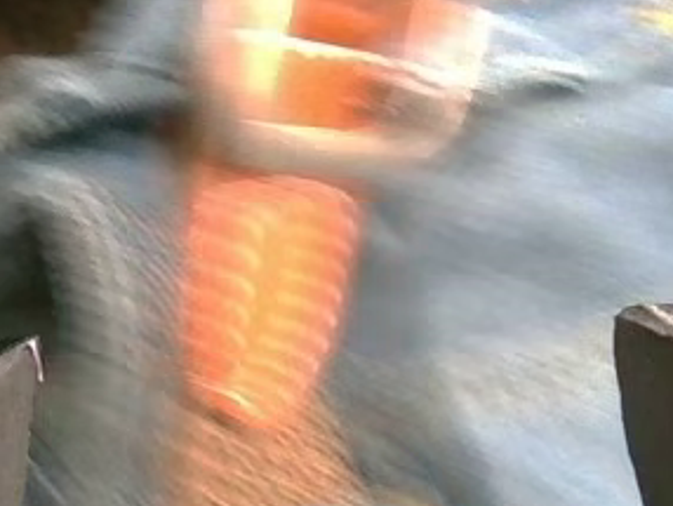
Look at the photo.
How much further from the lens than the spot at column 492, row 321 is the spot at column 629, row 128 in centimetres?
My estimate is 3.7 cm.

How much further from the lens than the spot at column 410, row 387 is the spot at column 563, row 264 in centimetres?
My estimate is 2.4 cm.

What's the 3D distance the spot at column 492, row 321 to the spot at column 629, row 128 in centimetres?
I get 6.3 cm.

Determine the distance from the spot at column 591, row 201 to the spot at column 620, row 78. Measure in centimetres.
Just about 3.6 cm.

What's the range from the camera to the spot at column 620, row 78 in centimetres?
That's 20.4 cm.

